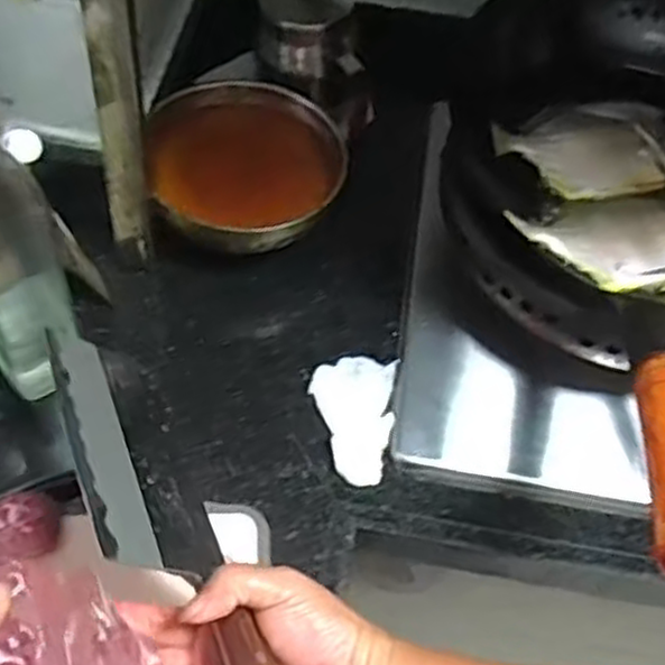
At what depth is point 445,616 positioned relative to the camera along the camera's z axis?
81.0 cm

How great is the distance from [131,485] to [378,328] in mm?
303

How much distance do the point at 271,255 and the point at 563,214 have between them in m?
0.241

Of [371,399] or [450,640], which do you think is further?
[450,640]

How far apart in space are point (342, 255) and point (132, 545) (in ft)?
1.312

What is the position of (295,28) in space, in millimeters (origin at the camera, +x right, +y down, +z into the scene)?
(-32, -258, 730)

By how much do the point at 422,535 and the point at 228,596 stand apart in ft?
0.719

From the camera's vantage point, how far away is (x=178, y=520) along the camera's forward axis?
0.450m

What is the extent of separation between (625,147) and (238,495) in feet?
1.345

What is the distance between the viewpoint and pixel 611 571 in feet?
1.941

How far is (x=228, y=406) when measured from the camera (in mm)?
633

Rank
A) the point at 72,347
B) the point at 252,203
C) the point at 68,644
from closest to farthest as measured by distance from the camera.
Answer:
the point at 68,644 < the point at 72,347 < the point at 252,203

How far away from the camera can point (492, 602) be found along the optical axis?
0.799m

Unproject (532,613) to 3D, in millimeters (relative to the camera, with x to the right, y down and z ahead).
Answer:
(190, 269, 796)

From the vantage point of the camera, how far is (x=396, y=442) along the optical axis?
2.048 ft

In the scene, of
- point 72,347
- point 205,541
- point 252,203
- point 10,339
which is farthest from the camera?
point 252,203

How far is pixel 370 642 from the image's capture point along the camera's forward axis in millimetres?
409

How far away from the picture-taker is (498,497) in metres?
0.620

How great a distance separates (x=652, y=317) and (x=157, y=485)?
1.026 feet

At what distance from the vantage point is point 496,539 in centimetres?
59.6

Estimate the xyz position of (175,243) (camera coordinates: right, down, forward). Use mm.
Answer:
(-133, -74, 708)

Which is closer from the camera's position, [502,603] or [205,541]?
[205,541]
